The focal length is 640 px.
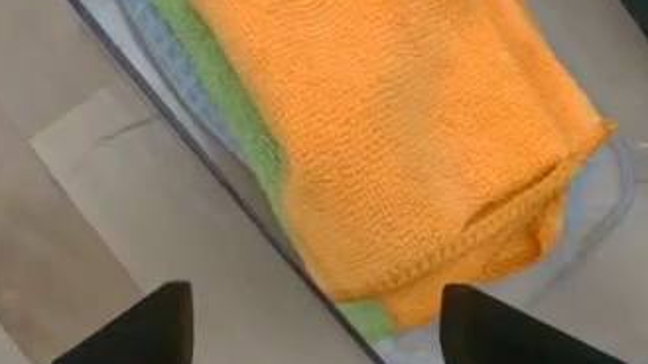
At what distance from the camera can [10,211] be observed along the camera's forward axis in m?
0.228

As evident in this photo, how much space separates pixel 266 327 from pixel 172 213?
0.187 ft

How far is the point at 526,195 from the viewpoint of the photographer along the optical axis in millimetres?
186

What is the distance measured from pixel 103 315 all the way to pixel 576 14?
232 millimetres

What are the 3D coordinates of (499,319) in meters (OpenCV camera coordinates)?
(0.025, 0.020, 0.094)

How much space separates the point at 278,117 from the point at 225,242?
0.089 meters

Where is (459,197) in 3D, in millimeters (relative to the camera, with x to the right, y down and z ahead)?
(37, 4, 179)

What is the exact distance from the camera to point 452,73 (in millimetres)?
183

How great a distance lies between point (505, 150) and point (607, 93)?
0.130m

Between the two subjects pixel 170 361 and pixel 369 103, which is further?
pixel 369 103

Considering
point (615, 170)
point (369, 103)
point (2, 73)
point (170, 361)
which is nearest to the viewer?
point (170, 361)

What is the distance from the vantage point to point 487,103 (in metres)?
0.185

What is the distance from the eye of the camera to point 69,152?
23.4cm

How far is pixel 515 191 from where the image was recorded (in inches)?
7.27

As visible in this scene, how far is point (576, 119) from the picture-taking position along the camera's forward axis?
7.85 inches

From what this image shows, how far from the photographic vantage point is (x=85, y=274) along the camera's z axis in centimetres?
23.2

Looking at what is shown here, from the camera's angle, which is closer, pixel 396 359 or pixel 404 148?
pixel 404 148

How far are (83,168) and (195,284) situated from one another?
0.061m

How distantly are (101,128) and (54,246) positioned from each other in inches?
1.87

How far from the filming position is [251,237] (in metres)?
0.247

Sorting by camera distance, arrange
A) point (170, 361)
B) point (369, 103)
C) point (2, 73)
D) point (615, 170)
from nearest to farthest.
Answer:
point (170, 361) → point (369, 103) → point (2, 73) → point (615, 170)

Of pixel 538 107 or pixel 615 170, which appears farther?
pixel 615 170

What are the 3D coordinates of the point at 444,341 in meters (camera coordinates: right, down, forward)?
(0.020, 0.027, 0.110)
